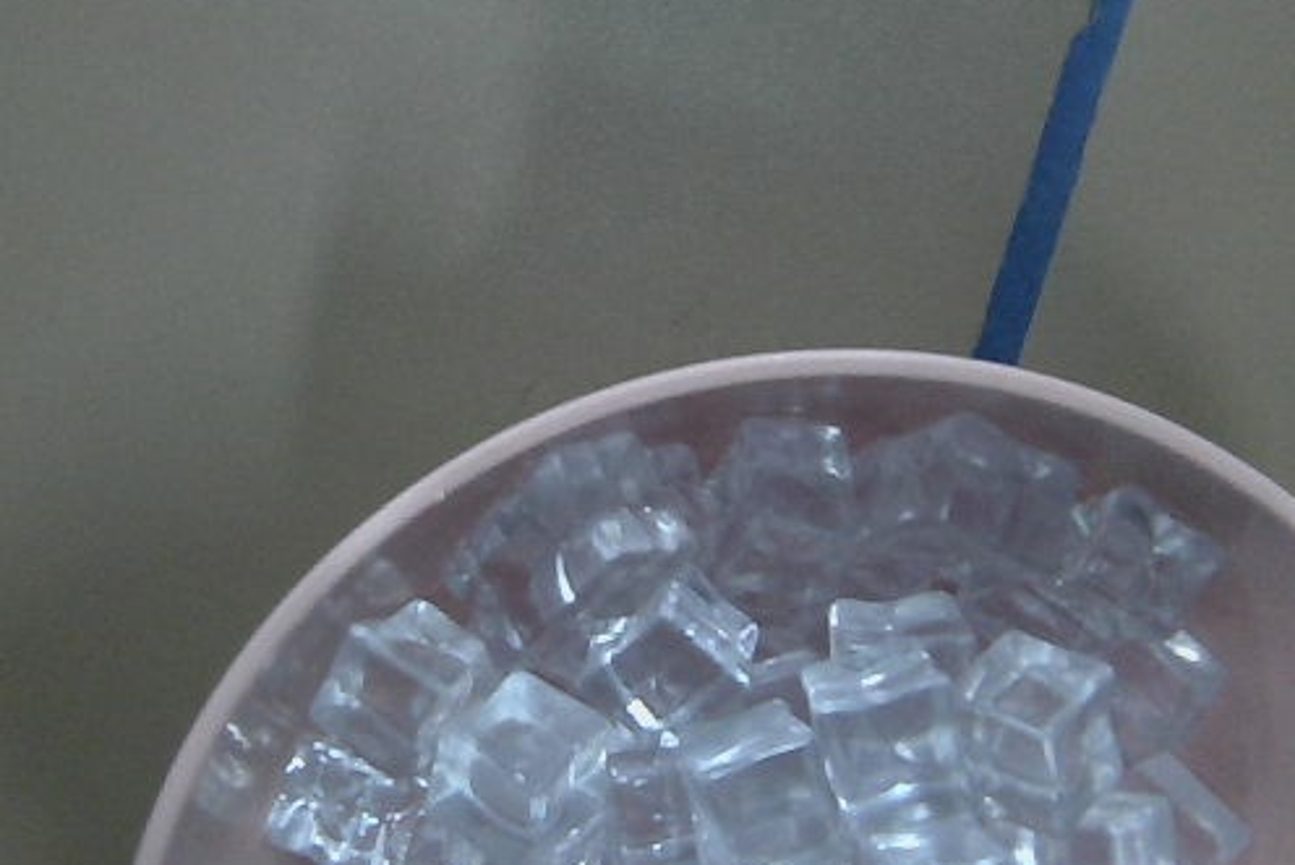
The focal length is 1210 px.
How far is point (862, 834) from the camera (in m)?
0.201
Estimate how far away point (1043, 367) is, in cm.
26.0
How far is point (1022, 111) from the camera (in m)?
0.257
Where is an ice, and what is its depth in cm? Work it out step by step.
Position in the image: (1043, 748)
Endpoints: (1041, 641), (1041, 827)
Size in pixels = 827 - 641 = 186 px
True size ~ 3.0 cm
Depth = focal length * true size / size in pixels = 1210 * 3.0 / 186 = 19.5 cm
